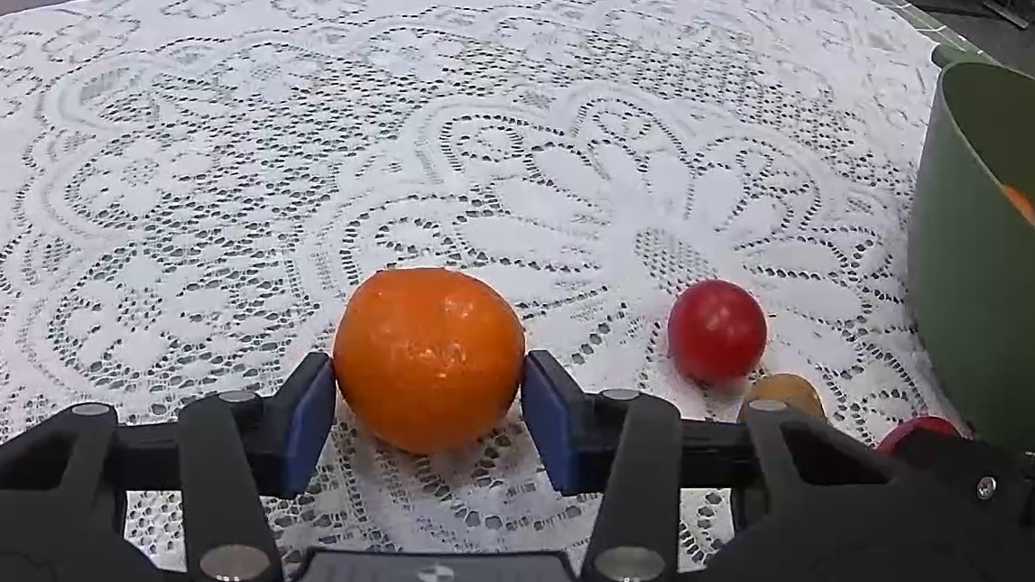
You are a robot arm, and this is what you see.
### Name the wider object in real life: the orange located at 429,347 or the red tomato located at 714,323. Format: JSON
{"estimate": "orange"}

### When the orange located at 429,347 is moved to the green bowl located at 984,258, does it go right or left in the photo? Format: JSON
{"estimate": "right"}

### In which horizontal direction must the red tomato located at 714,323 be translated to be centred in the frame? Format: JSON
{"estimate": "left"}

### Image-space vertical direction needed to move the green bowl located at 984,258 onto the orange located at 429,347: up or down? Format: JSON
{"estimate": "down"}

